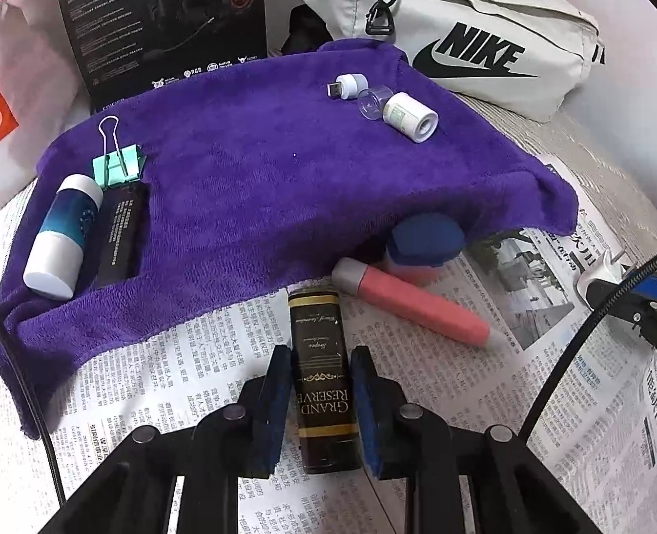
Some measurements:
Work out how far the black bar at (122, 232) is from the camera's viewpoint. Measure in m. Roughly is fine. About 0.14m.
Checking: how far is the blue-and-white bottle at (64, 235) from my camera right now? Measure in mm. About 116mm.
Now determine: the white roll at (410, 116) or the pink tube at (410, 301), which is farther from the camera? The white roll.
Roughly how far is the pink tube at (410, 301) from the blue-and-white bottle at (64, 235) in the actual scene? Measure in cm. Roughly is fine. About 18cm.
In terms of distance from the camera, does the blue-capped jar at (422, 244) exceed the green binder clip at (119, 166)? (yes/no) No.
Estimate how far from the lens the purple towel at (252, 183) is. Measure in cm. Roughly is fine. About 17cm.
